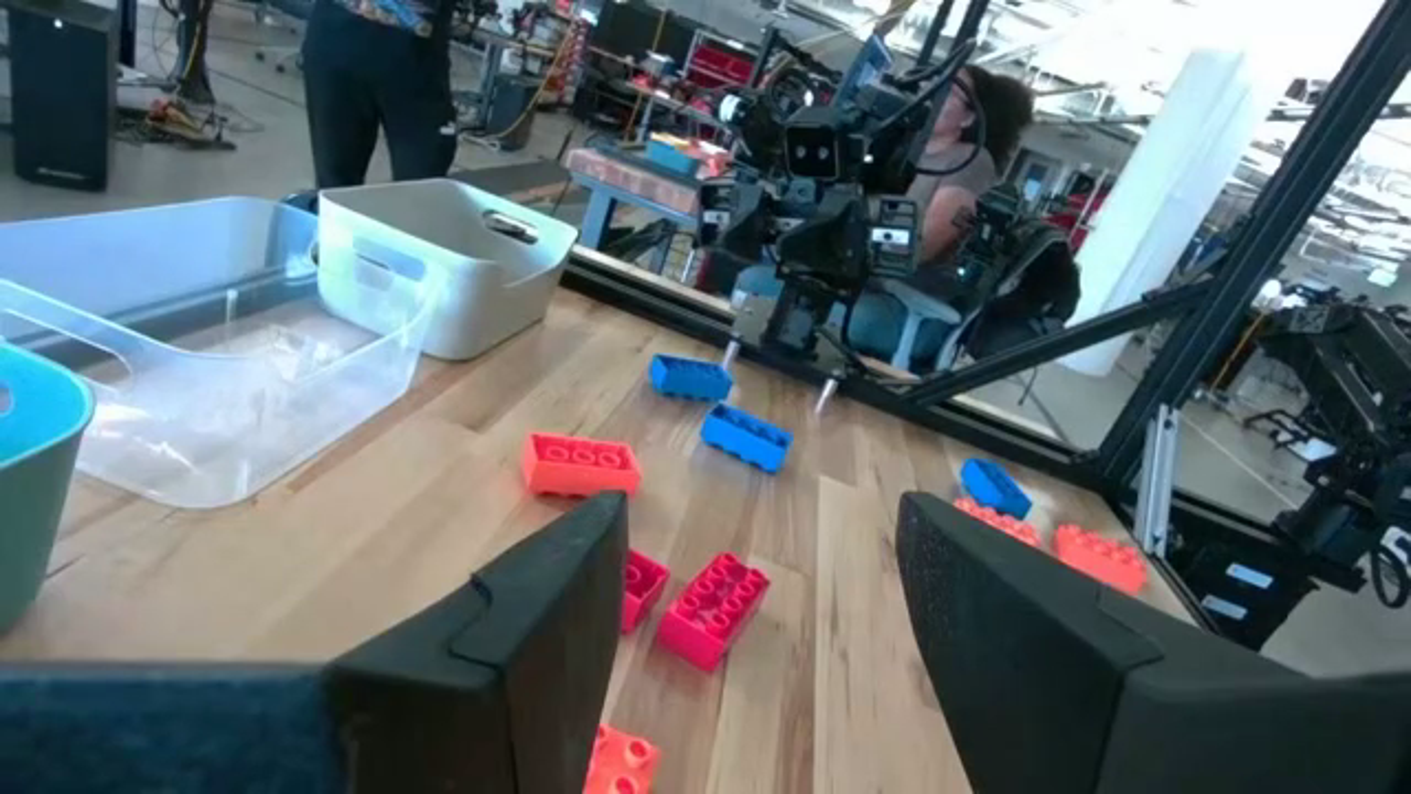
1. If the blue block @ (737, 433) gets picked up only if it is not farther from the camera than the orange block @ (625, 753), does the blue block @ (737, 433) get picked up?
no
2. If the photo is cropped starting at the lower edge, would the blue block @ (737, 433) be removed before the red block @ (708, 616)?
no
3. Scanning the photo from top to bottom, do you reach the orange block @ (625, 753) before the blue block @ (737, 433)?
no
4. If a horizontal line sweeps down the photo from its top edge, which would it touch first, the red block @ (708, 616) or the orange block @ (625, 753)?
the red block
